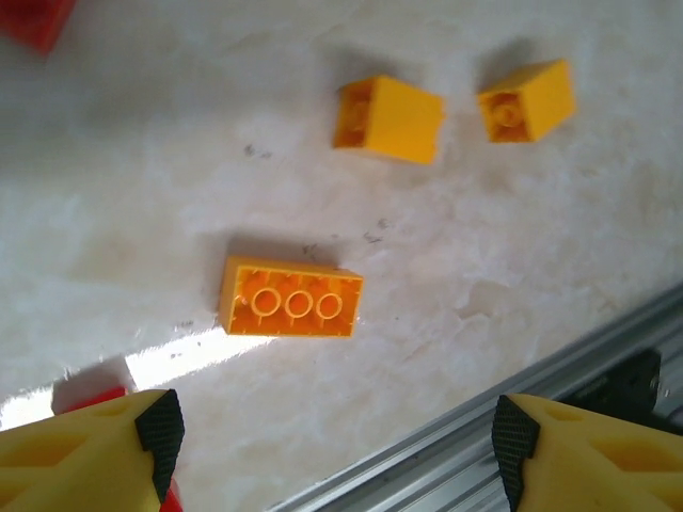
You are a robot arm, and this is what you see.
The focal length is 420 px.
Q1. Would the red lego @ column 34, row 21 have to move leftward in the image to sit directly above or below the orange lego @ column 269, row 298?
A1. no

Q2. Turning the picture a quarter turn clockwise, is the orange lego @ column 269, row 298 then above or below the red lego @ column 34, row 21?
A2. below

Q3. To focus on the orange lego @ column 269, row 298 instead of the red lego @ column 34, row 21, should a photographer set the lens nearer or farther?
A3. farther

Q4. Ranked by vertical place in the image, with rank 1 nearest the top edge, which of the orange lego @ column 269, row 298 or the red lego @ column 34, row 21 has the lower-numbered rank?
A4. the red lego

